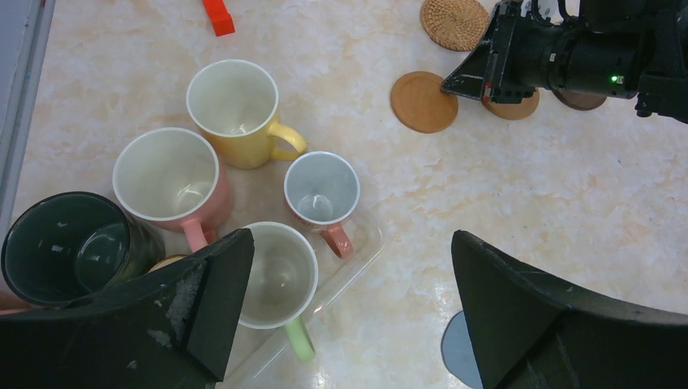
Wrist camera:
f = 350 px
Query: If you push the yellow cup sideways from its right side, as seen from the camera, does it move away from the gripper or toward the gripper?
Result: away from the gripper
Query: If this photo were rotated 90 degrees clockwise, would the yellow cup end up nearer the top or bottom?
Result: top
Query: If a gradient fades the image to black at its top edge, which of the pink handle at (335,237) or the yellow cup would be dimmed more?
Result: the yellow cup
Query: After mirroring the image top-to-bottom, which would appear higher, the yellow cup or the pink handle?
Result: the pink handle
